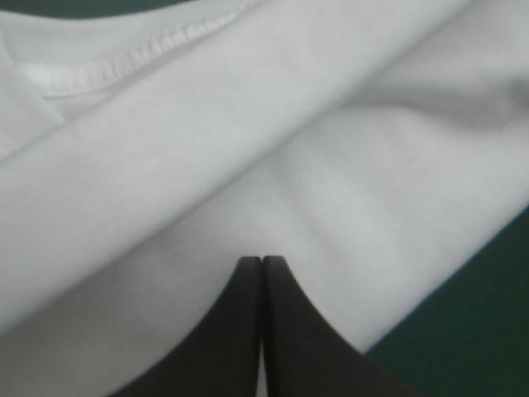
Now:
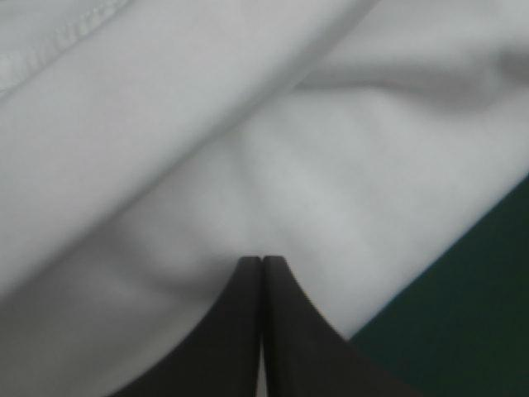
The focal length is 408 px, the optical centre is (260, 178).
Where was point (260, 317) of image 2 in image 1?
on the gripper
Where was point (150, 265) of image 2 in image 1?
[194, 254]
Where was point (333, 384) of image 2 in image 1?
on the gripper
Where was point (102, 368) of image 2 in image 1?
[145, 349]
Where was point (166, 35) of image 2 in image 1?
[224, 45]
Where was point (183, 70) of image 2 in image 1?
[237, 75]
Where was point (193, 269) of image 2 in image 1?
[233, 260]
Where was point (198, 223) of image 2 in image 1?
[239, 218]
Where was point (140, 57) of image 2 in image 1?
[200, 62]
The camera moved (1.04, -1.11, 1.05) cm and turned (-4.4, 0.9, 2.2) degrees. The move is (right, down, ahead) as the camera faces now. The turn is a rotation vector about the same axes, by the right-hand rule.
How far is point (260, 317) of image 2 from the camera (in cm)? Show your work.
Same point in image 1: it moves with the camera, so can't triangulate
Depth ≈ 9.8 cm
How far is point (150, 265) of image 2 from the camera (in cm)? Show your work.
Same point in image 1: (194, 254)
Lens distortion: small
Without the rotation = (194, 254) rotated by (4.4, -0.9, -2.2) degrees = (191, 225)
Shift in x = 191 - 150 = 41 px
Pixels from centre = 191 - 260 = -69 px
Depth = (focal length * move right - pixels from centre * move ahead) / shift = (408 * 1.04 - (-69) * 1.05) / 41 = (424.32 - (-72.45)) / 41 = 496.77 / 41 = 12.1 cm
